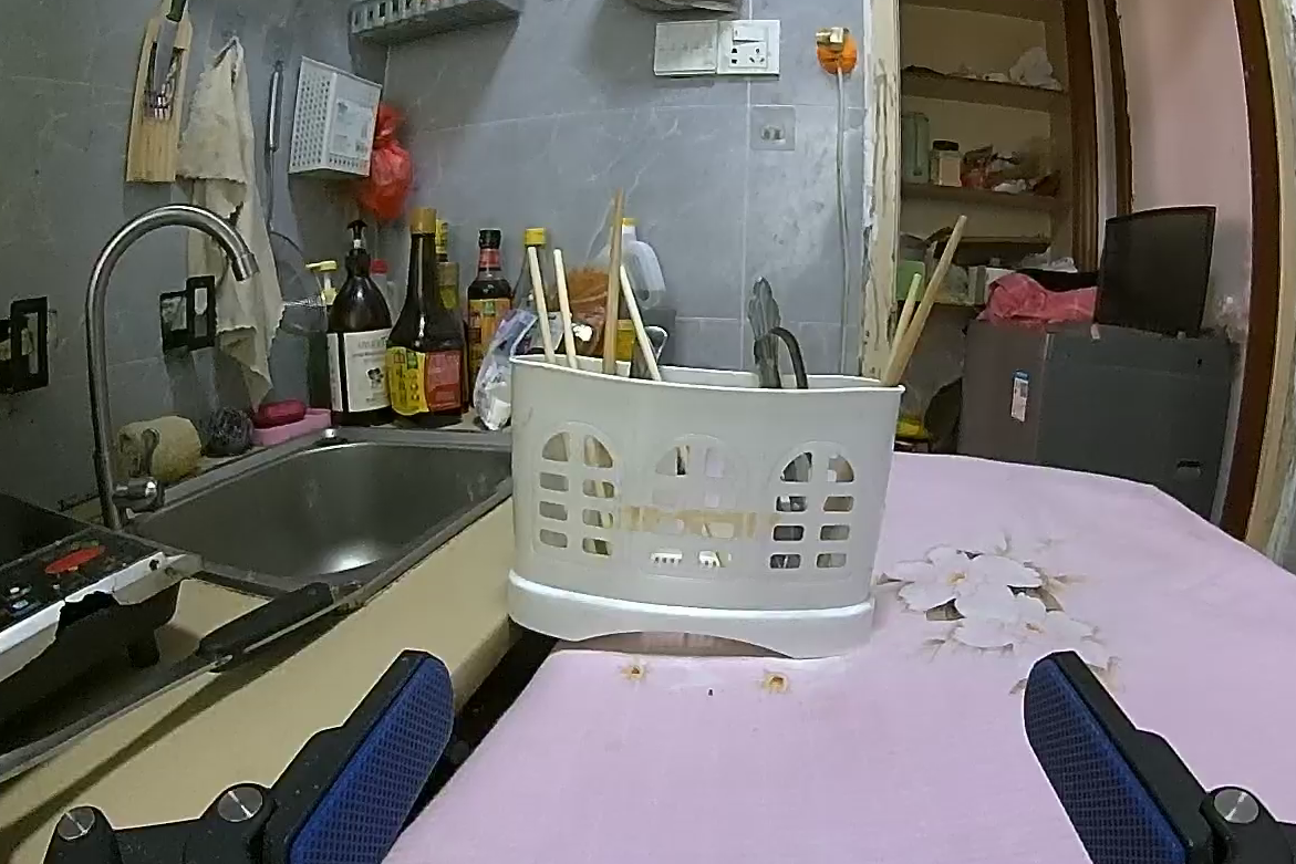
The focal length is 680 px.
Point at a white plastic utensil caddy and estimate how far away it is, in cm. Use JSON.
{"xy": [702, 510], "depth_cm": 29.7}
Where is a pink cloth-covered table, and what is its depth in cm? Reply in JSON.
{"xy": [785, 825], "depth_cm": 20.3}
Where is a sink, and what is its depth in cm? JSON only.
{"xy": [331, 499], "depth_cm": 68.9}
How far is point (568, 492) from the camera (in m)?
0.302
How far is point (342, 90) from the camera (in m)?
0.687
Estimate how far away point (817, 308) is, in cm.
88.5
